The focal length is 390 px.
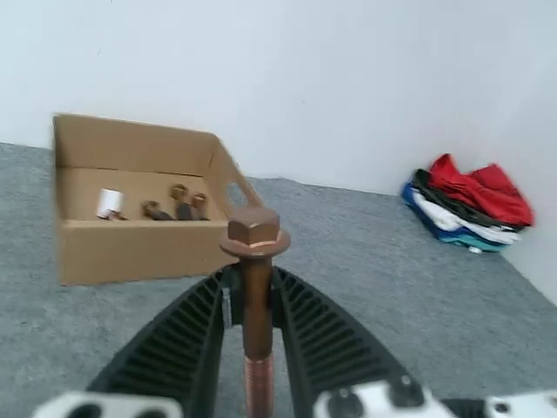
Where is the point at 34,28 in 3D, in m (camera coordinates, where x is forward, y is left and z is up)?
(0.397, 0.246, 0.183)

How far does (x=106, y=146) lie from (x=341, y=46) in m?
0.326

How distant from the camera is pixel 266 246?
0.117 metres

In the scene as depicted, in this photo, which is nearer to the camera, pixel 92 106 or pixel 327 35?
pixel 92 106

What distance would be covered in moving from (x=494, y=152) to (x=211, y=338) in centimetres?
77.9

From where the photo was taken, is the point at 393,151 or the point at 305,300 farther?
the point at 393,151

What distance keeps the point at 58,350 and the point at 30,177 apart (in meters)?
0.217

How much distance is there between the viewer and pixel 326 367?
0.273 feet

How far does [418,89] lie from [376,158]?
12.7 cm

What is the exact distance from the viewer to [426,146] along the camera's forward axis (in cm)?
69.8

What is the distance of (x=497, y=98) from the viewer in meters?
0.688

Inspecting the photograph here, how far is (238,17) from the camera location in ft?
1.513

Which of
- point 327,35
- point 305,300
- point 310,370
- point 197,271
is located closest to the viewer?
point 310,370

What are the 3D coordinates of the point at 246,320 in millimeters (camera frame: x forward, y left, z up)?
(125, 10, -35)

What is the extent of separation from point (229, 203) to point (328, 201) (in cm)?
20.6

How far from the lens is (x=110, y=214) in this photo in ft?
1.320

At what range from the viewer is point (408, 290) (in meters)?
0.512

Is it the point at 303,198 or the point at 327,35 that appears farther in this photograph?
the point at 303,198

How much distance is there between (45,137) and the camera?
461mm

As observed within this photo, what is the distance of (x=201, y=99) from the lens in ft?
1.647

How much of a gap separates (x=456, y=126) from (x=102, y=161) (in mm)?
577

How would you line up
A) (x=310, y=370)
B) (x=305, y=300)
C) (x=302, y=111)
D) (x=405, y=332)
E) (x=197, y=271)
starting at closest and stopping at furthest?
1. (x=310, y=370)
2. (x=305, y=300)
3. (x=197, y=271)
4. (x=405, y=332)
5. (x=302, y=111)

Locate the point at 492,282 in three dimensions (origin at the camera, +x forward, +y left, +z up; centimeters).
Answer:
(61.6, -33.6, -11.5)
